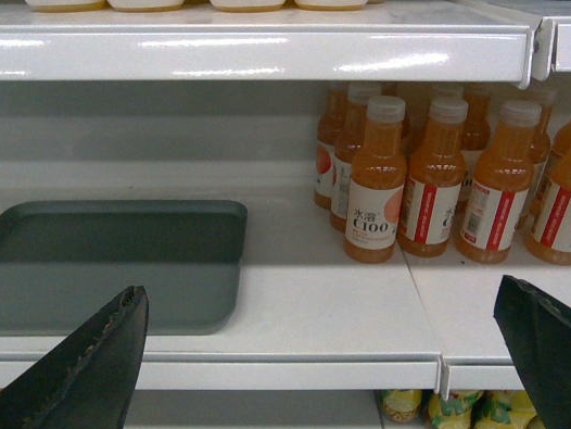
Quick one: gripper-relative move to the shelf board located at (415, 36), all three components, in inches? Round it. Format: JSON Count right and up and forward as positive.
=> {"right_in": 3, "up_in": 1, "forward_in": 8}
